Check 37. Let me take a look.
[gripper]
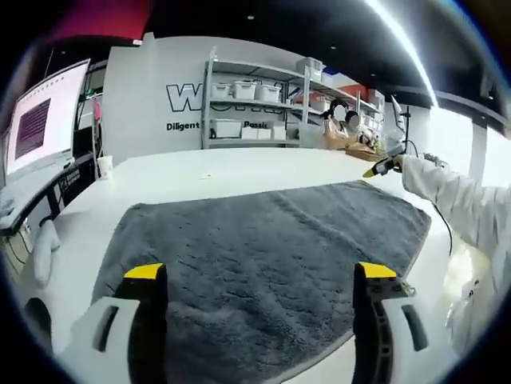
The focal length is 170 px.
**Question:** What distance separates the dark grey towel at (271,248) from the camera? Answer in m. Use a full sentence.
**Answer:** The estimated depth of the dark grey towel at (271,248) from the camera is 0.219m.

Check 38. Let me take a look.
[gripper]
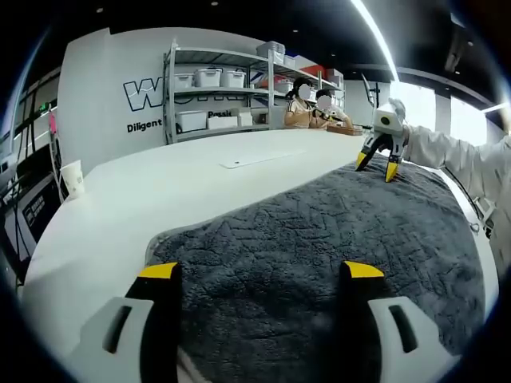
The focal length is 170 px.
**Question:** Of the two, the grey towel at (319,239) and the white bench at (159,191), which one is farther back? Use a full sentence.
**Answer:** Depth comparison of the grey towel at (319,239) and the white bench at (159,191): the farther is the white bench.

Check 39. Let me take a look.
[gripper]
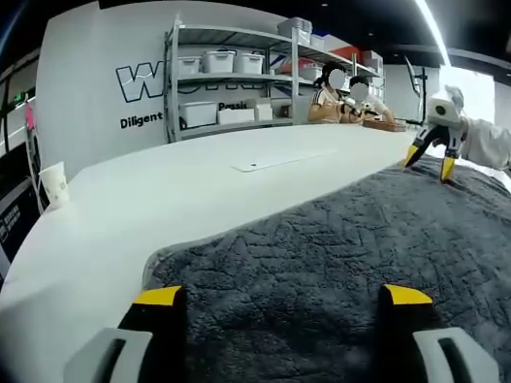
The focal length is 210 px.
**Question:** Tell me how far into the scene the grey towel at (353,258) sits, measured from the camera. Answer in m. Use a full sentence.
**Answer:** The estimated depth of the grey towel at (353,258) from the camera is 0.132m.

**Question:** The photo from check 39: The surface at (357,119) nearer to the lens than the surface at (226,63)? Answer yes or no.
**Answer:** Yes.

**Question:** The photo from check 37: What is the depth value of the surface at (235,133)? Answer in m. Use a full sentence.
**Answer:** The depth of the surface at (235,133) is 2.377m.

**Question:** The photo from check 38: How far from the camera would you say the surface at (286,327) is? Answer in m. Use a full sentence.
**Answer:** The surface at (286,327) appears at a camera distance of 0.071m.

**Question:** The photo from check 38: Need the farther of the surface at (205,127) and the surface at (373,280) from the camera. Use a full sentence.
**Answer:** In terms of distance to the camera, between the surface at (205,127) and the surface at (373,280) the larger belongs to the surface at (205,127).

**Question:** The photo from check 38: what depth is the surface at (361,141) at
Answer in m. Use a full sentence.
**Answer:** Measured from the camera, the surface at (361,141) is 0.916m away.

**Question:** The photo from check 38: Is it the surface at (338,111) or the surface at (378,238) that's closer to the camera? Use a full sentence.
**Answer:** Between the surface at (378,238) and the surface at (338,111), the nearer to the camera turns out to be the surface at (378,238).

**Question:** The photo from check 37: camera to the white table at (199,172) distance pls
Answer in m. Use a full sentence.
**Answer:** The white table at (199,172) is at a depth of 0.543m.

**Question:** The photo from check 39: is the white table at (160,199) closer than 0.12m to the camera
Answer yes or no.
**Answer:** No.

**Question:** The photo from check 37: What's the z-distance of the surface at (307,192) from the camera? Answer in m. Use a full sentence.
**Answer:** The surface at (307,192) lies at roughly 0.421m from the camera.

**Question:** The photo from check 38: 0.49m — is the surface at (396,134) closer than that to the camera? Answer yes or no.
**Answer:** Yes.

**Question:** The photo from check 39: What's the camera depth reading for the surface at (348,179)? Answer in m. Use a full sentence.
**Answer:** The picture puts the surface at (348,179) at a depth of 0.291m.

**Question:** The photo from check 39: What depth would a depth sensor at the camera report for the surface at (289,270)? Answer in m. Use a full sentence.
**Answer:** Looking through the camera, the surface at (289,270) is about 0.130m away.

